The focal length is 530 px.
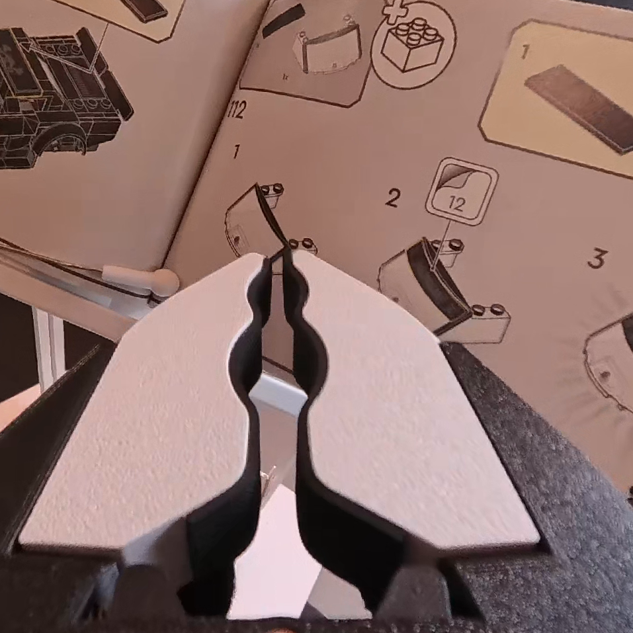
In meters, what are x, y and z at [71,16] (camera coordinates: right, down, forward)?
(-0.085, -0.103, 0.173)

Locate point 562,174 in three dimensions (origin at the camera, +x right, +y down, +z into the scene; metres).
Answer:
(0.063, -0.038, 0.143)

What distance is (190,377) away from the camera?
0.088 meters

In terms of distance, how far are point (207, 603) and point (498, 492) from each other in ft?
0.843

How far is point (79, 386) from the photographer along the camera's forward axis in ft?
0.278

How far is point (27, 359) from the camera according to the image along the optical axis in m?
0.388

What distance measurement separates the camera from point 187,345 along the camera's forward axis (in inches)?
3.71

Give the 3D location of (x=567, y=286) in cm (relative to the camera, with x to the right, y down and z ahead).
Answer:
(6.6, -0.8, 14.7)

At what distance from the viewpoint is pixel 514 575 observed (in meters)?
0.064

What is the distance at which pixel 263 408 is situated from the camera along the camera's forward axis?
1.399 feet

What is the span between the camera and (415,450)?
77 mm

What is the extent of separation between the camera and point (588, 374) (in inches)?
5.86

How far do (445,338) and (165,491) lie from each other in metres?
0.105

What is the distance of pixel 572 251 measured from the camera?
14.6 centimetres
